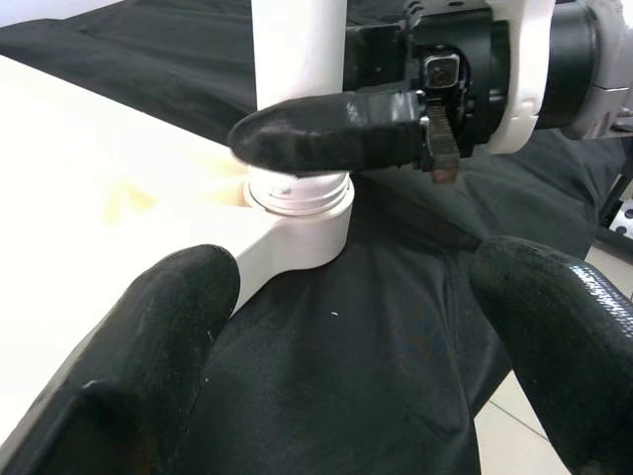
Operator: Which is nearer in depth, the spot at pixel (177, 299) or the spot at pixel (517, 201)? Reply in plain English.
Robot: When the spot at pixel (177, 299) and the spot at pixel (517, 201) are compared by distance to the camera, the closer is the spot at pixel (177, 299).
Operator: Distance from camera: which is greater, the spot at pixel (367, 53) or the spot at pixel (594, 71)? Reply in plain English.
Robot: Between the spot at pixel (367, 53) and the spot at pixel (594, 71), the greater distance from the camera belongs to the spot at pixel (367, 53).
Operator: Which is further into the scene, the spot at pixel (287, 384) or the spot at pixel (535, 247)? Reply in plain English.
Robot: Of the spot at pixel (287, 384) and the spot at pixel (535, 247), the one farther from the camera is the spot at pixel (287, 384).
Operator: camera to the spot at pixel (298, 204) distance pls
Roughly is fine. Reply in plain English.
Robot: The spot at pixel (298, 204) has a depth from the camera of 0.19 m.
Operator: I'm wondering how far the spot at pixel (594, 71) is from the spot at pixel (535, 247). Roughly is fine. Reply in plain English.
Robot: Measured in 3D, the distance from the spot at pixel (535, 247) to the spot at pixel (594, 71) is 0.09 m.
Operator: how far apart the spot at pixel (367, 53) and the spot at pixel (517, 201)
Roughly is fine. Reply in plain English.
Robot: The vector from the spot at pixel (367, 53) to the spot at pixel (517, 201) has a length of 0.16 m.
